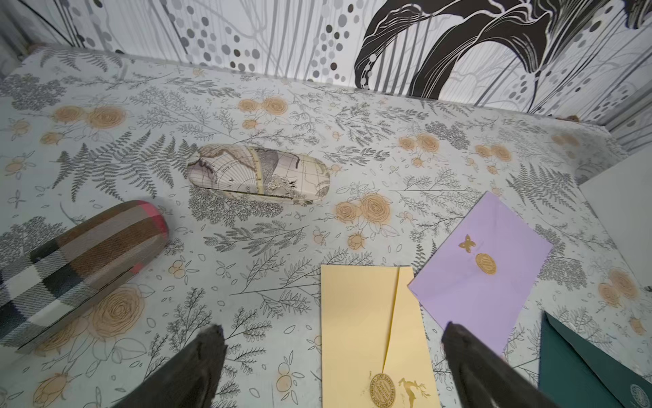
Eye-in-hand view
If a rail moved the gripper sideways until it reached the round gold seal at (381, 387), would it carry the gripper left or right in the camera image?
Answer: right
Should the gripper head right in the camera's view if it wants to get sideways closer to the round gold seal?
Answer: yes
